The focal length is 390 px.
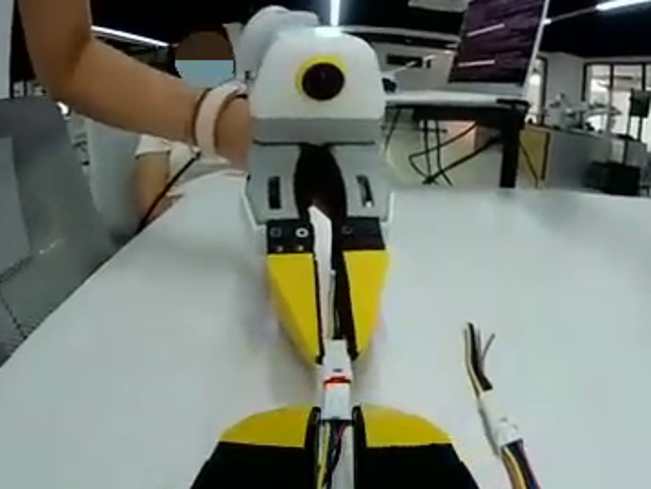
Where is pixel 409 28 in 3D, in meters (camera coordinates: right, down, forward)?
(1.300, -3.358, 5.232)

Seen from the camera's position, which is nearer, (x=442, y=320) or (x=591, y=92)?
(x=442, y=320)

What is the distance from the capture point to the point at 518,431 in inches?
5.55

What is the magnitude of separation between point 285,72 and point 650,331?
296mm

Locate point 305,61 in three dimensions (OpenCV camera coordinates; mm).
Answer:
(-11, -96, 186)

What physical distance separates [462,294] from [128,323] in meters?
0.227

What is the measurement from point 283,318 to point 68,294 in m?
0.205

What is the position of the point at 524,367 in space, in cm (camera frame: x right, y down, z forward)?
(10.8, 6.7, 18.3)

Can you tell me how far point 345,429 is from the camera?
0.119m

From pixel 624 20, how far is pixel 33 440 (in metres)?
6.071

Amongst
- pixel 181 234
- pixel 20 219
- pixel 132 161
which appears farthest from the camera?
pixel 132 161

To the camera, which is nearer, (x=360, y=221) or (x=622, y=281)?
(x=360, y=221)

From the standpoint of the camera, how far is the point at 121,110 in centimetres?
30.5

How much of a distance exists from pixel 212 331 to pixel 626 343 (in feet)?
0.868

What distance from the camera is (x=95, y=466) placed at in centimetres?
11.8

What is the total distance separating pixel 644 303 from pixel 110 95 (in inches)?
19.79

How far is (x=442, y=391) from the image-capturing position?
17.1 centimetres

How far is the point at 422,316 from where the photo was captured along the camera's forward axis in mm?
236

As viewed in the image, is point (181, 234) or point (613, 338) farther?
point (181, 234)

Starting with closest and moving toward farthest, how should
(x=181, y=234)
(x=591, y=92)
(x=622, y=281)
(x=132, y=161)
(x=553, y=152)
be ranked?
(x=622, y=281) < (x=181, y=234) < (x=132, y=161) < (x=553, y=152) < (x=591, y=92)

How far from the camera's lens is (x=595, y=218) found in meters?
0.457

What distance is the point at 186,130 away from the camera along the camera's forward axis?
29.5 cm

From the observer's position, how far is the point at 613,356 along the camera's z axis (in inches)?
7.11
